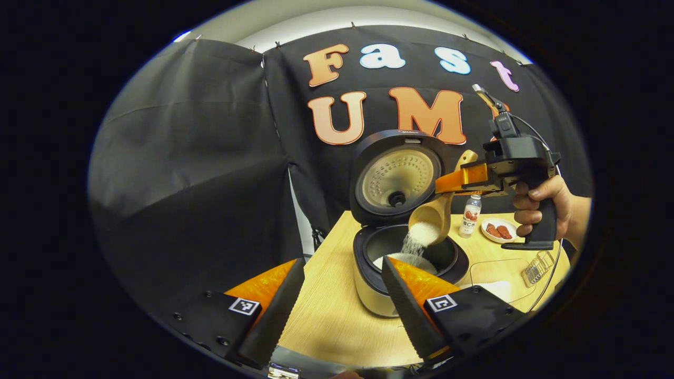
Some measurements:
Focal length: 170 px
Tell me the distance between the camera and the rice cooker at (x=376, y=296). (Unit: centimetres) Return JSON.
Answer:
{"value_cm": 23.9}
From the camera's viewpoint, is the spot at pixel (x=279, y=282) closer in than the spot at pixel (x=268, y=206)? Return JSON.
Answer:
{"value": true}
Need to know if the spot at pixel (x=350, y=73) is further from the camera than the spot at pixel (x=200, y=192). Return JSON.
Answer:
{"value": true}
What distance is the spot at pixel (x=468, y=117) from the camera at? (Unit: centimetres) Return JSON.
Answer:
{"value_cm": 52.1}
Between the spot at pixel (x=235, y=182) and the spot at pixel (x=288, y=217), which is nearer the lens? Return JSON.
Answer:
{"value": "spot at pixel (x=235, y=182)"}
